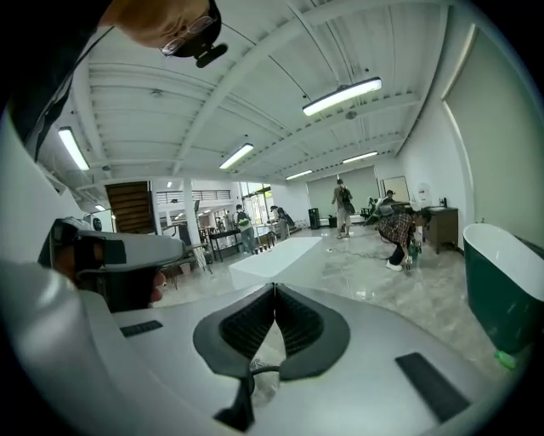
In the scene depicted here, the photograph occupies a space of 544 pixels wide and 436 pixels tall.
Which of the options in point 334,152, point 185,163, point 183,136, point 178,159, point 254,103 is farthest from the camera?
point 334,152

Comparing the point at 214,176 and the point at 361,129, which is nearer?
the point at 361,129

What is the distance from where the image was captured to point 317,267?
1902 mm

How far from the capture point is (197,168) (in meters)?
3.440

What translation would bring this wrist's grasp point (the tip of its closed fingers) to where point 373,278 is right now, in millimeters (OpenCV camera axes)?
(1446, 781, 1386)

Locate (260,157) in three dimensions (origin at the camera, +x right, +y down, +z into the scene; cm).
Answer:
(-37.2, -173.3, 336.3)

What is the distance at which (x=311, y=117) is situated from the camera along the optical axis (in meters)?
2.092

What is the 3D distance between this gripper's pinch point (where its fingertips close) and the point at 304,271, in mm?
1650

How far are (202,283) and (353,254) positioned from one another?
3.275 metres

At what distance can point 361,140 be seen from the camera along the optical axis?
10.129 feet

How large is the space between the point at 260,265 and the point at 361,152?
14.719 feet

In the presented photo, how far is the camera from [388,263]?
1.614m

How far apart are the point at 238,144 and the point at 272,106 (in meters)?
1.318

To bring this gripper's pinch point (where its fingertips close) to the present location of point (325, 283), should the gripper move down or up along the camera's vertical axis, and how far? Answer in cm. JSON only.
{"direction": "down", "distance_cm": 88.0}

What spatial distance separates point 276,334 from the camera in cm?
102.1

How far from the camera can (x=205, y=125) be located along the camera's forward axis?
6.079 feet

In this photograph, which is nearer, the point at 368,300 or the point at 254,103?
the point at 368,300

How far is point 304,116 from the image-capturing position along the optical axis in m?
2.065

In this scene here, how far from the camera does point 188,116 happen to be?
1503 millimetres

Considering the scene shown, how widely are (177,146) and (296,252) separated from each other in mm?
3163

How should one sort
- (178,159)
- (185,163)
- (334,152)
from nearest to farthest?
(178,159) < (185,163) < (334,152)

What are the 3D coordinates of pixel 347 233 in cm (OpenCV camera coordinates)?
(240.5, 44.2, 388.0)

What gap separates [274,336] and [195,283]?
7.261 feet

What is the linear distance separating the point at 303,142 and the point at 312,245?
2.823 meters

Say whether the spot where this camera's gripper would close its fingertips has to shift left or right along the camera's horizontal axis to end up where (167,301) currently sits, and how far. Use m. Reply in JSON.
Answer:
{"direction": "left", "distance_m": 1.913}

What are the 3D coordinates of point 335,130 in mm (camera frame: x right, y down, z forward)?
(1523, -2220, 2638)
